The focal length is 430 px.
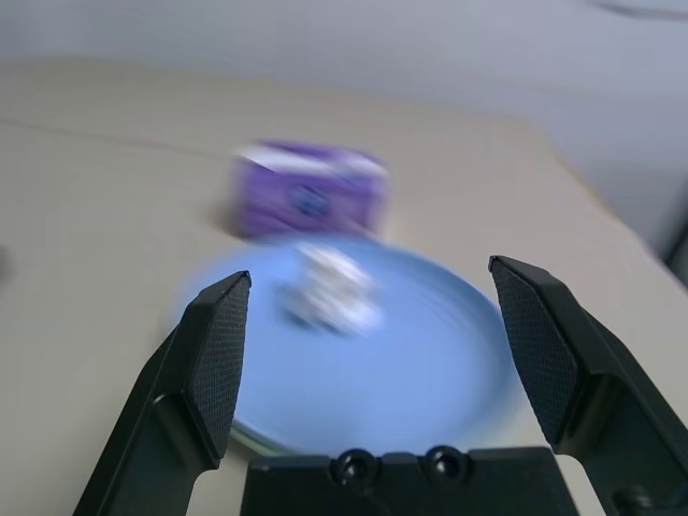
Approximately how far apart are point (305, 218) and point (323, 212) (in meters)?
0.015

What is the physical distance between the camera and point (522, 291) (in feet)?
0.354

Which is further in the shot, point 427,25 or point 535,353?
point 427,25

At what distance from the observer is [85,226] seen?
0.365 metres

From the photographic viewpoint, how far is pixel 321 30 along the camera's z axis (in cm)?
81.2

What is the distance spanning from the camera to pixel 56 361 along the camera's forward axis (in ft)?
0.756

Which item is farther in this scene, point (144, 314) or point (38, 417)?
point (144, 314)

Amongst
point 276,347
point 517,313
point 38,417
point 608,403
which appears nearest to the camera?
point 608,403

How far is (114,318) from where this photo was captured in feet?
0.884

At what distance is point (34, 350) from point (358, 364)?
185mm

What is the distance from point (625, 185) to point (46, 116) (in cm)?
111.0

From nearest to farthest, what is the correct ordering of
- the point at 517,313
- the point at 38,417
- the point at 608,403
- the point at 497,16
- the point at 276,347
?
the point at 608,403, the point at 517,313, the point at 38,417, the point at 276,347, the point at 497,16

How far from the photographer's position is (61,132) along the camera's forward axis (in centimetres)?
57.1

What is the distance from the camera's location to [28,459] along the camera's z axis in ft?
0.598

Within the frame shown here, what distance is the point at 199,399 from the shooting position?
0.084 metres

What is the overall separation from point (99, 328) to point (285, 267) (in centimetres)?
12.7

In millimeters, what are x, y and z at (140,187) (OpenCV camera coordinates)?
(-218, -76, 459)

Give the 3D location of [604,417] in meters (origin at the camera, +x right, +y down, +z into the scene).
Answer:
(0.052, 0.032, 0.082)

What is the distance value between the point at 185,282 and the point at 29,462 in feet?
0.518

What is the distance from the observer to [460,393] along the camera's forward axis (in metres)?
0.244

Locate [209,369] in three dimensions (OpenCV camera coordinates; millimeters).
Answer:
(-28, 24, 91)

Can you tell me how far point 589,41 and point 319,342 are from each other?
0.828 metres

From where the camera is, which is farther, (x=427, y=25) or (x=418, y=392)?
(x=427, y=25)
